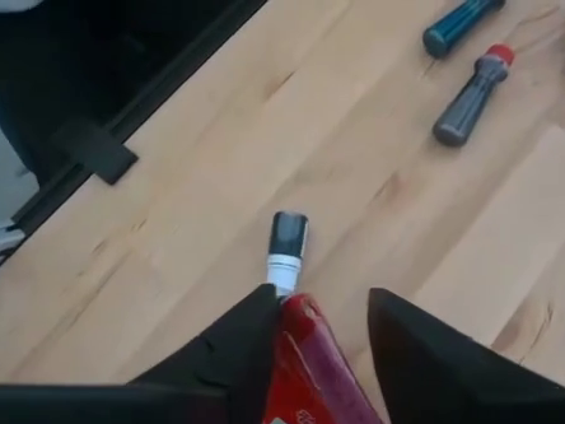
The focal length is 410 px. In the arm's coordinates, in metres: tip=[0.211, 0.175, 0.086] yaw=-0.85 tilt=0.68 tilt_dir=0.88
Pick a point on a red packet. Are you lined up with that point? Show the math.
Red packet: at (309, 373)
Going straight down, the gripper lands at: (339, 332)
Offset right in the image: about -0.004 m
Offset up in the image: about -0.019 m
Image right, in the arm's axes = (cos(yaw), sin(yaw)) = (cos(-0.85), sin(-0.85)) = (0.660, -0.751)
Image up, in the arm's axes = (-sin(yaw), cos(yaw)) = (0.751, 0.660)
Move = offset right * image right + offset up * image up = -0.004 * (0.660, -0.751) + (-0.019) * (0.751, 0.660) = (-0.017, -0.010) m
Target = tip + move = (0.211, 0.175) + (-0.017, -0.010) = (0.194, 0.165) m
Distance to move = sqrt((-0.017)^2 + (-0.010)^2) = 0.01972 m
Lined up (within 0.02 m)? 0.01972 < 0.02, so yes
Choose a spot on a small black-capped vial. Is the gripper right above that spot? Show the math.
Small black-capped vial: at (286, 246)
Going straight down, the gripper lands at: (339, 332)
Offset right in the image: about -0.025 m
Offset up in the image: about 0.042 m
Image right, in the arm's axes = (cos(yaw), sin(yaw)) = (cos(-0.85), sin(-0.85)) = (0.660, -0.751)
Image up, in the arm's axes = (-sin(yaw), cos(yaw)) = (0.751, 0.660)
Move = offset right * image right + offset up * image up = -0.025 * (0.660, -0.751) + 0.042 * (0.751, 0.660) = (0.015, 0.046) m
Target = tip + move = (0.211, 0.175) + (0.015, 0.046) = (0.226, 0.221) m
Distance to move = sqrt(0.015^2 + 0.046^2) = 0.048 m
Lined up (within 0.02 m)? 0.048 >= 0.02, so no
